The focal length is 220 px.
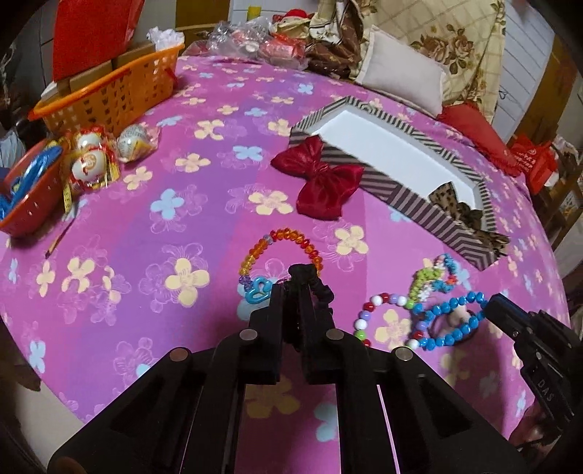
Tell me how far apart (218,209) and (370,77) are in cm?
87.5

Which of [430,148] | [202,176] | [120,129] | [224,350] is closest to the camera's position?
[224,350]

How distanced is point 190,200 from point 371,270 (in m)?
0.20

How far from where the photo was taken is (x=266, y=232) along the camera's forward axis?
0.21 m

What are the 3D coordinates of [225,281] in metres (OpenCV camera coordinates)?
(-0.051, 0.035, 0.176)

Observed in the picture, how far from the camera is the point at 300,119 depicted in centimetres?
35.0

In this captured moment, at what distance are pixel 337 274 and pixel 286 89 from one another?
44.9 cm

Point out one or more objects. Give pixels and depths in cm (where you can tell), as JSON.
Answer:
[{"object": "blue bead bracelet", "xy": [452, 321]}, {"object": "pink flowered cloth", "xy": [145, 218], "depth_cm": 19.6}]

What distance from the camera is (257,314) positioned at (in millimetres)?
94

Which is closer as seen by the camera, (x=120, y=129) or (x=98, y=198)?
(x=98, y=198)

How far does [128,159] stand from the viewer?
0.716 feet

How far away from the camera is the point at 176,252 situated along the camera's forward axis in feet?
0.60

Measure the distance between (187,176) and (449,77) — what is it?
122.8 cm

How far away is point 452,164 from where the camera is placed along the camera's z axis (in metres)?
0.34

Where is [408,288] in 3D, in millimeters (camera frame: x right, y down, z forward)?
(120, 50, 198)

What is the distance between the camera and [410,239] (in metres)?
0.23

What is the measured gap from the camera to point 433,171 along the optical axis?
0.34m

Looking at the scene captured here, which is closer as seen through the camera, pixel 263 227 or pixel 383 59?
pixel 263 227
